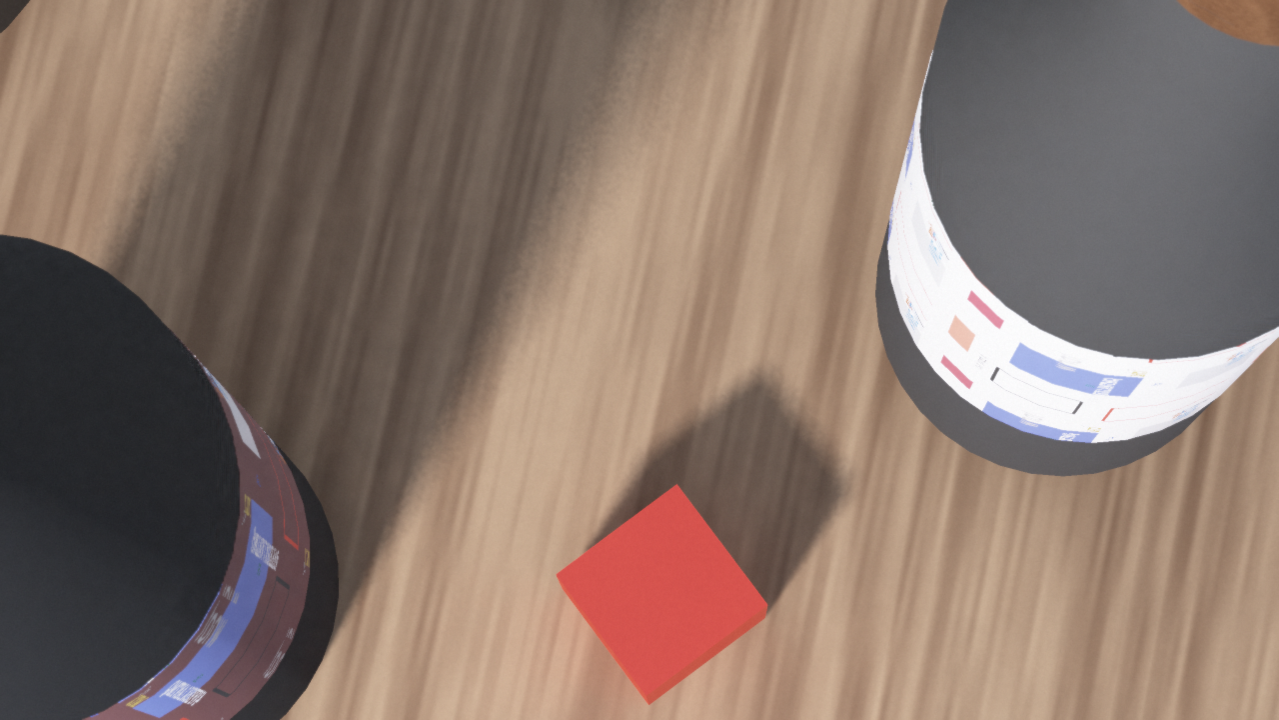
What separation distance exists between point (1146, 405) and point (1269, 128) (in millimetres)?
107

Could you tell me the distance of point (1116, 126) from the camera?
0.369 m

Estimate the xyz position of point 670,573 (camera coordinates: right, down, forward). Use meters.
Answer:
(0.005, 0.033, 0.512)

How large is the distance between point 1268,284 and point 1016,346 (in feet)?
0.177

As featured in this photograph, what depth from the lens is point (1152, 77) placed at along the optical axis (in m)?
0.353

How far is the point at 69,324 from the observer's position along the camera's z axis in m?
0.380

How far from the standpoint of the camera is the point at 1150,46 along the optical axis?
1.136ft

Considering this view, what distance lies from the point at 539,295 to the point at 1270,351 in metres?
0.119

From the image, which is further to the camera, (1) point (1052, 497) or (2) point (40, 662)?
(1) point (1052, 497)

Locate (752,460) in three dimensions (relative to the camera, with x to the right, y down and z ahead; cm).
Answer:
(1.8, 1.6, 53.8)

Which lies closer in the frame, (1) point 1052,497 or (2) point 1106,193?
(2) point 1106,193

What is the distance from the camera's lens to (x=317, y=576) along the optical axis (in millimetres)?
506

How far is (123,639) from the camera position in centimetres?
39.3

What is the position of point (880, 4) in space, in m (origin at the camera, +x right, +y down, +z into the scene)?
(0.040, -0.059, 0.550)

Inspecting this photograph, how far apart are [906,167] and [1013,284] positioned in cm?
4.9

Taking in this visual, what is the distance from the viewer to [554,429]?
53.9 centimetres

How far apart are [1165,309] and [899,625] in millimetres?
146

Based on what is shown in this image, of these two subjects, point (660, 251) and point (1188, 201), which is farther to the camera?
point (660, 251)

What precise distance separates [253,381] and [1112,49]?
0.720 ft

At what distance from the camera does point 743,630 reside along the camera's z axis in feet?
1.724

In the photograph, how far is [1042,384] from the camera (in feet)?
1.497
